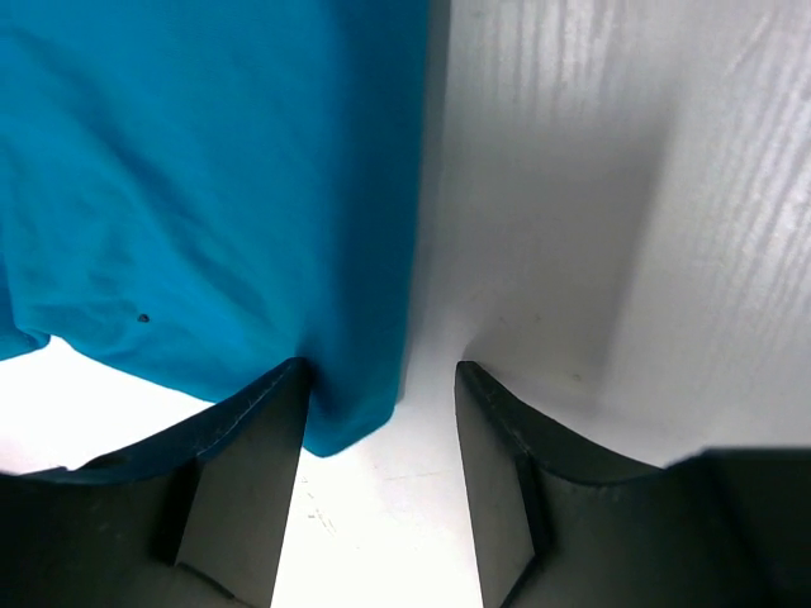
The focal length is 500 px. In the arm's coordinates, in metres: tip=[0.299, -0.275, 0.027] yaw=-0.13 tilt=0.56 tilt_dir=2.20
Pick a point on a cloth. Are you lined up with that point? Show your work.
Cloth: at (209, 161)
Going straight down, the gripper lands at: (381, 368)
Offset right in the image ≈ -0.042 m
Offset up in the image ≈ 0.060 m
Image right, in the arm's axes = (cos(yaw), sin(yaw)) = (cos(-0.13), sin(-0.13)) = (0.992, -0.130)
Image up, in the arm's axes = (-sin(yaw), cos(yaw)) = (0.130, 0.992)
Move = offset right · image right + offset up · image up = -0.042 · (0.992, -0.130) + 0.060 · (0.130, 0.992) = (-0.034, 0.065) m
New position = tip + move = (0.299, -0.275) + (-0.034, 0.065) = (0.265, -0.210) m
Length of the move = √((-0.034)² + 0.065²) = 0.073 m
Lined up (within 0.02 m)? 0.073 ≥ 0.02, so no
